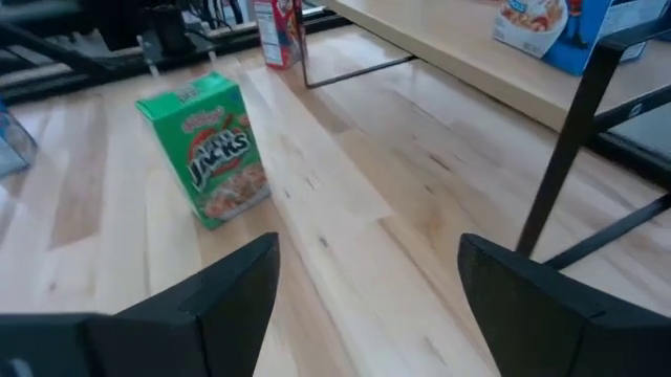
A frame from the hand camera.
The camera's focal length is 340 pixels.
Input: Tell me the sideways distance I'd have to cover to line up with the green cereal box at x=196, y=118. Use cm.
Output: 12.1 cm left, roughly.
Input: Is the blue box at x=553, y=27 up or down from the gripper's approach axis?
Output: Move the gripper up.
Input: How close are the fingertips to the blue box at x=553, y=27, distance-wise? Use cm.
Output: I estimate 16.5 cm.
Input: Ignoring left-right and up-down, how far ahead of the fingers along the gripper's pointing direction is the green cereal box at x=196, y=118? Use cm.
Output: I'd say 16.6 cm.
